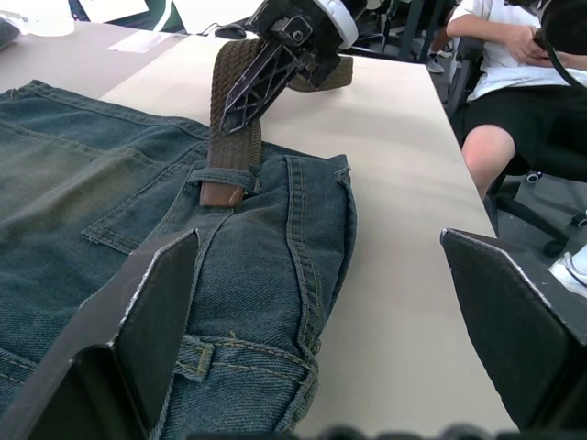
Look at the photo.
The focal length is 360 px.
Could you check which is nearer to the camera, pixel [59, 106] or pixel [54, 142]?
Pixel [54, 142]

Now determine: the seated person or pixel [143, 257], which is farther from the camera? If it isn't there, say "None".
The seated person

